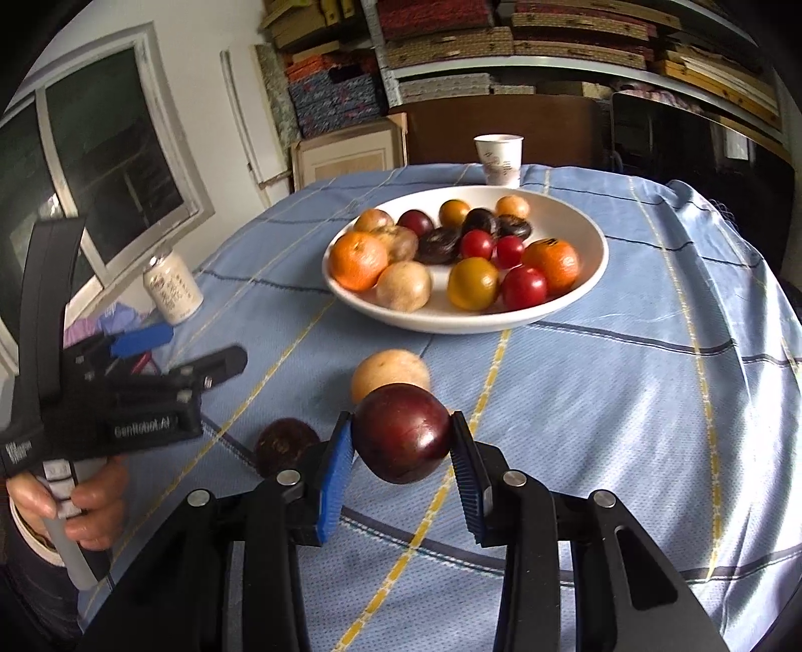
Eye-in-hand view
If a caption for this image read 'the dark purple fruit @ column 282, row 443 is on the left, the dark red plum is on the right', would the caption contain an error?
no
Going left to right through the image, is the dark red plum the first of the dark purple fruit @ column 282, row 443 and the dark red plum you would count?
no
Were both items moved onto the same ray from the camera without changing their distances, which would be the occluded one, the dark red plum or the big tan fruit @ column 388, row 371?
the big tan fruit
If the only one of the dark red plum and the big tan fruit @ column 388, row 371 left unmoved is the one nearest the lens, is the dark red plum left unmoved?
yes
